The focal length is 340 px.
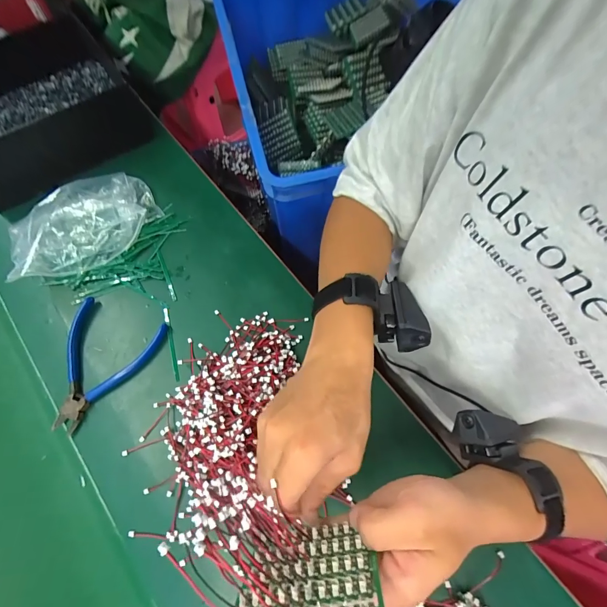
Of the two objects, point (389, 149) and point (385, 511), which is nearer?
point (385, 511)

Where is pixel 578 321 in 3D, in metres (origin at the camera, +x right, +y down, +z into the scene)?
(0.170, 0.011, 0.213)

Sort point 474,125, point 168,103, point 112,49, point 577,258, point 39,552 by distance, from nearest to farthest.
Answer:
point 577,258 < point 474,125 < point 39,552 < point 112,49 < point 168,103

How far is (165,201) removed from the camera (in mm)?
462

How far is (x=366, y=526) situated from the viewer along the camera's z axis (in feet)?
0.700

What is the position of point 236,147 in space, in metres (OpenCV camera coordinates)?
(-0.178, -0.413, 0.911)

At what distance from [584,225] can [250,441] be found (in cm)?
29.5

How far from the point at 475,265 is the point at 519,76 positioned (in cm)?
11.8

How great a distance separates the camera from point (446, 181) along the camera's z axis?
10.50 inches

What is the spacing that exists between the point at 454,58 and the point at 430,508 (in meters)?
0.294

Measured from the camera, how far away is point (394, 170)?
12.04 inches

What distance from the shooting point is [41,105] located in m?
0.488

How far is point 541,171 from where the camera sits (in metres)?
0.198

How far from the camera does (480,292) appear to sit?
0.269 meters

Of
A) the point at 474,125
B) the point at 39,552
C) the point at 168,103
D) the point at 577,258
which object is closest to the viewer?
the point at 577,258

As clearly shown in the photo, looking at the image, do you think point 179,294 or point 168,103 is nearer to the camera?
point 179,294

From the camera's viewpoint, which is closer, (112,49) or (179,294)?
(179,294)

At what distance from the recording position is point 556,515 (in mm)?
256

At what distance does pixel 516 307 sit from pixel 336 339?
0.132 metres

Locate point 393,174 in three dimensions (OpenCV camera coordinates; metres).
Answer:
(0.080, -0.115, 0.309)

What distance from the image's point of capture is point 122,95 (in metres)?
0.451

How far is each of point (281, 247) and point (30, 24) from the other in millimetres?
579

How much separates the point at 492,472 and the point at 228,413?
9.24 inches
